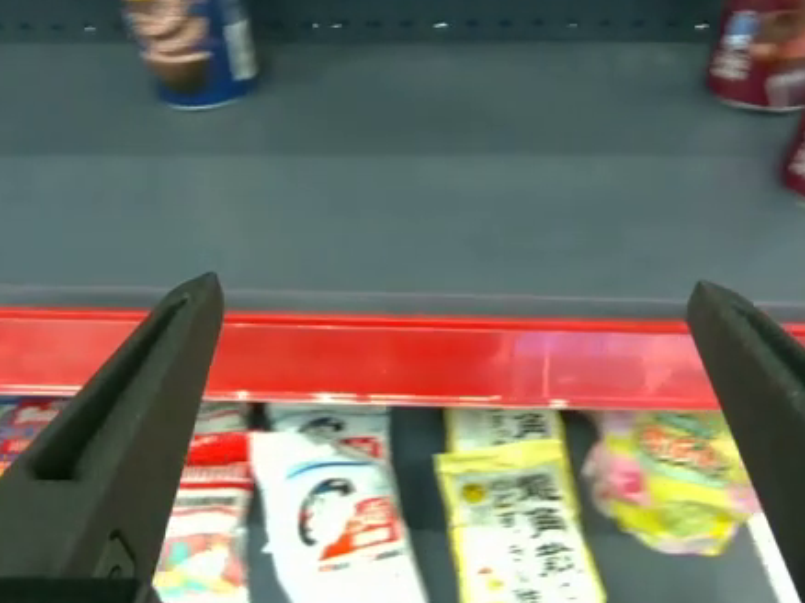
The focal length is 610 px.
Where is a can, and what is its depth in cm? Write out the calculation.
Location: (188, 17)
Edges: (143, 51), (249, 22)
Span in pixels = sqrt((249 - 143)^2 + (51 - 22)^2) = 110 px
Real span ≈ 6.6 cm
Depth = focal length * real span / span in pixels = 610 * 6.6 / 110 = 36.6 cm
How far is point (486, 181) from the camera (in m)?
0.318
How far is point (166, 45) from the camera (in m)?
0.355
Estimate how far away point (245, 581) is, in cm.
57.0
